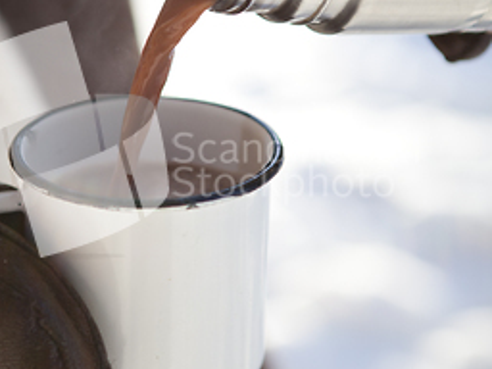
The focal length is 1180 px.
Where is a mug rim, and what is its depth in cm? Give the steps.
Location: (166, 202)
Edges: (10, 164), (283, 160)
Apparent size = sqrt((283 - 10)^2 + (164 - 160)^2) = 273 px
True size: about 8.0 cm
Depth = focal length * true size / apparent size = 1180 * 8.0 / 273 = 34.6 cm
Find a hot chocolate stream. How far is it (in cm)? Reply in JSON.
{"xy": [173, 27], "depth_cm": 38.3}
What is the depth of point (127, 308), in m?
0.35
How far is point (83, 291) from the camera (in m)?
0.35
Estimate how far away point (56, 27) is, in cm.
51.0
